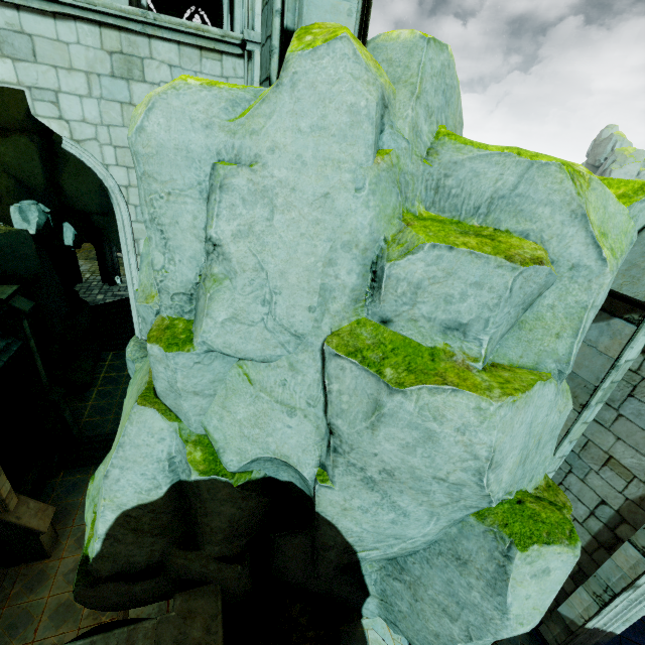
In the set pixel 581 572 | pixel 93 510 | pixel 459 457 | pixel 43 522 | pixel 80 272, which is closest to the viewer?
pixel 459 457

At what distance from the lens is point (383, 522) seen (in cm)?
397

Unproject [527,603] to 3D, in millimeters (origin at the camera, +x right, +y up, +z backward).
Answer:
(2241, -3066, -3523)

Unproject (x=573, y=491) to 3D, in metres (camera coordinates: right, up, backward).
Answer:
(4.19, -2.81, -5.37)

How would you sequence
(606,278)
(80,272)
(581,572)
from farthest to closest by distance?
(80,272), (581,572), (606,278)

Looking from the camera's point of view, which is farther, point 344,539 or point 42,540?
point 42,540

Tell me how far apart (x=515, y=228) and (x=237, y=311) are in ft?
10.8

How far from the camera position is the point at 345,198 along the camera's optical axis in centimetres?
343

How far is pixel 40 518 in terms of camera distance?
11.8 metres

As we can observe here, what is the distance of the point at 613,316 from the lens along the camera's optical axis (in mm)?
4480

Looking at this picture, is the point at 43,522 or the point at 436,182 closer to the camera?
the point at 436,182

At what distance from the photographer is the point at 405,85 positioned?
11.8 ft

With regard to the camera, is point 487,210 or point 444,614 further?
point 444,614

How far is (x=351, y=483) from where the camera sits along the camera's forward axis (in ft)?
12.8

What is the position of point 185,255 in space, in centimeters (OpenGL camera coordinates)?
(-168, 82, -396)

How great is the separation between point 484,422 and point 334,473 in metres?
1.92

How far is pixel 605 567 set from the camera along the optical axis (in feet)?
16.1

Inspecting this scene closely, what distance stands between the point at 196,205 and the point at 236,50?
5434mm

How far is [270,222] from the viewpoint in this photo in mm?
3508

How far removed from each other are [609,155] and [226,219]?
261 feet

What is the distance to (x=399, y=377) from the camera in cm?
314

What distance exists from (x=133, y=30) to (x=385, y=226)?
271 inches

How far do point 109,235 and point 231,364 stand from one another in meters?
19.7
